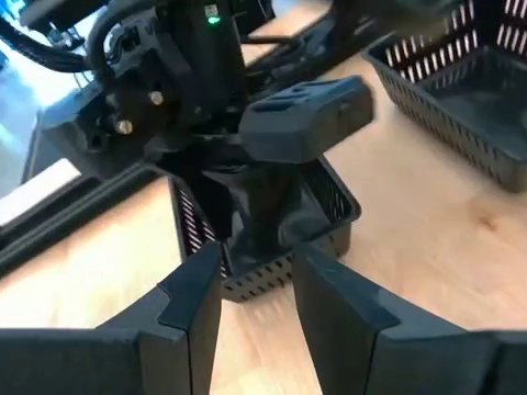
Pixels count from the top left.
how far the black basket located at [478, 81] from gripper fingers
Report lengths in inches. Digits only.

10.7

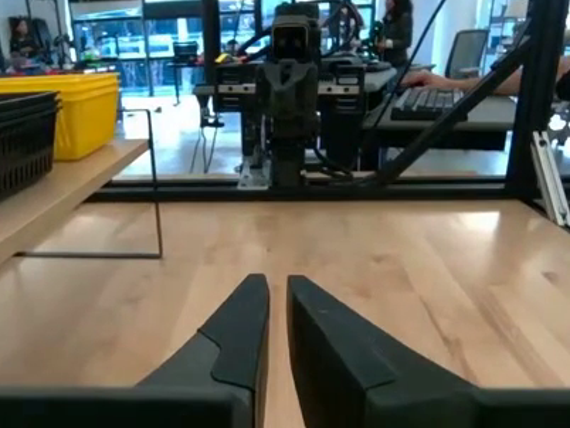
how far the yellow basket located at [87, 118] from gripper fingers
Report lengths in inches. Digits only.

14.7

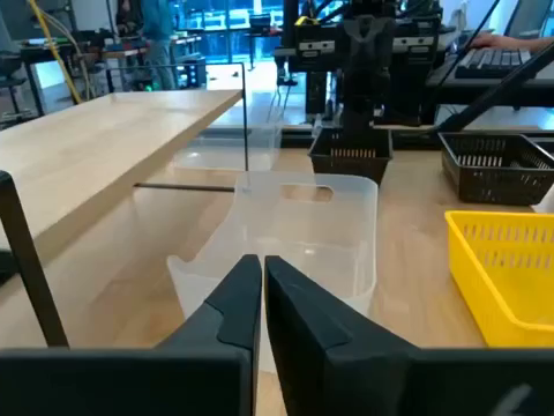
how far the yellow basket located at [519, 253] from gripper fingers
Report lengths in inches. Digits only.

14.1

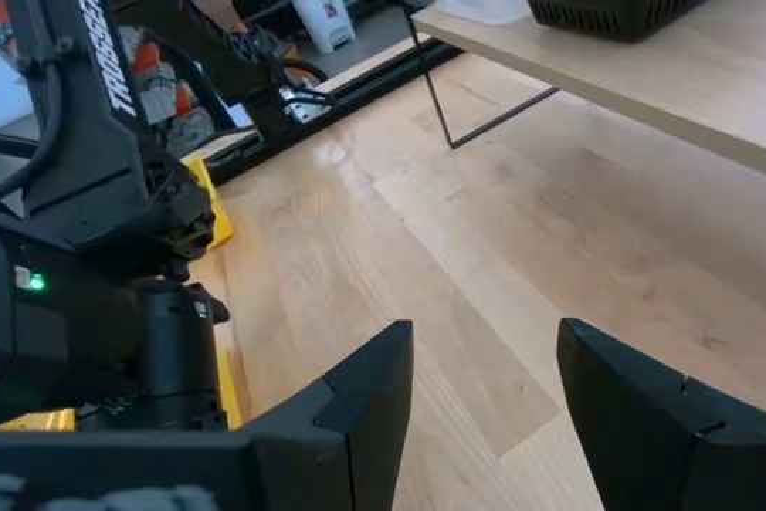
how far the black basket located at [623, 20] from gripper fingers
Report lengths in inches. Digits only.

8.8

